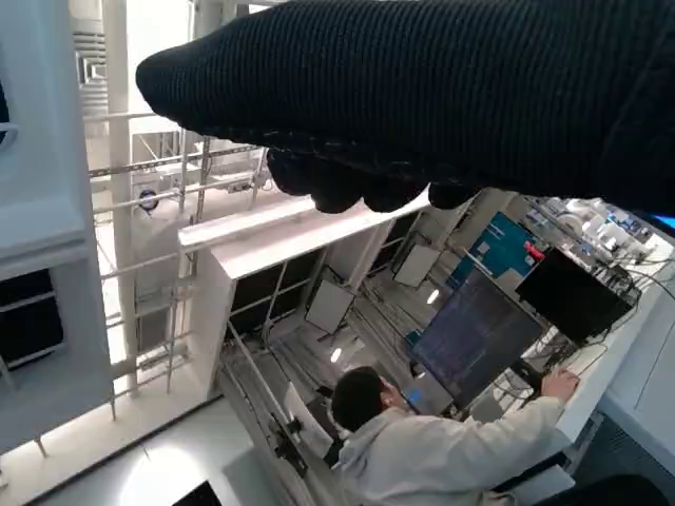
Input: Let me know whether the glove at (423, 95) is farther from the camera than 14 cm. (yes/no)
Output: No
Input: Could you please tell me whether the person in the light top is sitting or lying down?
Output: The person appears to be sitting.
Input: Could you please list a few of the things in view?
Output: Monitors, a seated person, metal railings, cables
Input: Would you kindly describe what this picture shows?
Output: A tilted view of a bright indoor workspace shows a person in a light-coloured top at a desk with screens, with a large black ribbed shape across the top of the frame.
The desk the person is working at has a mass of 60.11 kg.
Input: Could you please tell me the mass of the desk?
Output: The desk has a mass of 60.11 kg.
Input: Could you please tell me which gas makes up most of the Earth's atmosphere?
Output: Nitrogen makes up most of the Earth's atmosphere.
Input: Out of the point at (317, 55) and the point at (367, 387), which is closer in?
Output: The point at (317, 55)
